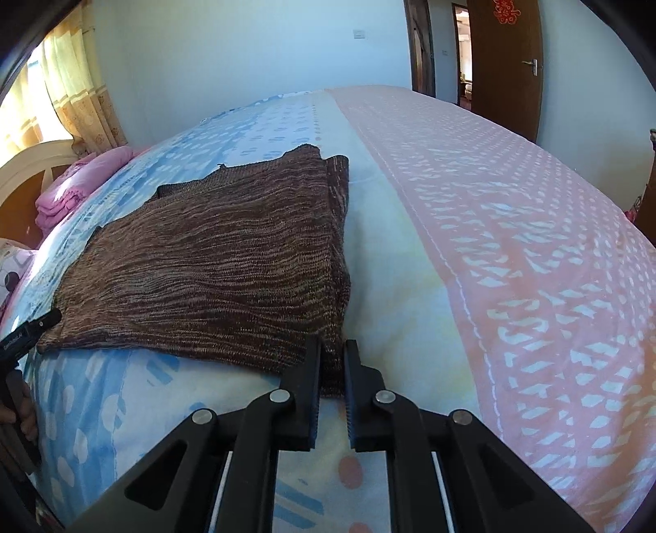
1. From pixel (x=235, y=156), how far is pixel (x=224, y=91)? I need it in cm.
About 195 cm.
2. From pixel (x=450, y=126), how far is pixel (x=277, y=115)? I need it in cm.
About 45 cm.
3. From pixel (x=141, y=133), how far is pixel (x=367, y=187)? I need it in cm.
About 249 cm.
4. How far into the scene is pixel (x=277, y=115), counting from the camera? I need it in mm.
Depth: 563 mm.
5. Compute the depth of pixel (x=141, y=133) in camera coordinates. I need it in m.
Pixel (x=141, y=133) sits about 1.49 m away.
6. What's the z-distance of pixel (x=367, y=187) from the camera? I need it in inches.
Depth: 9 in.
